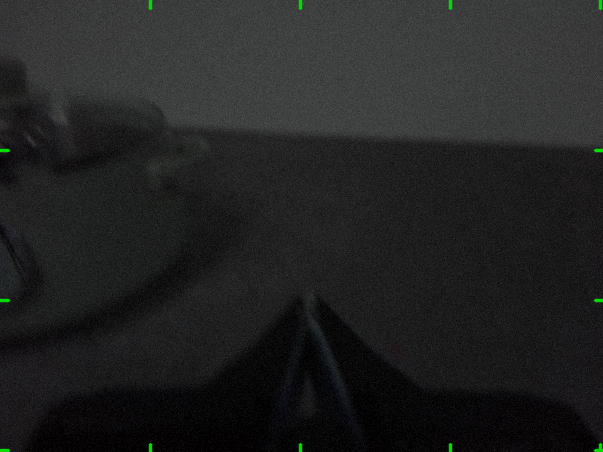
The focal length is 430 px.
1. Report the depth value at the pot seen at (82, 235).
~298 mm
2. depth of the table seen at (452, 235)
~458 mm
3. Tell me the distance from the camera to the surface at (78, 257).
~300 mm
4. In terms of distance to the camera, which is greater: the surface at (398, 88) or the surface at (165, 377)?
the surface at (398, 88)
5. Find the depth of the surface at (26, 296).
~286 mm
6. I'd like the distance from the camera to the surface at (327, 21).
~713 mm
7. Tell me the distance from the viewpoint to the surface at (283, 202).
~541 mm
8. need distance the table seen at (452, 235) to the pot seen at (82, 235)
~352 mm
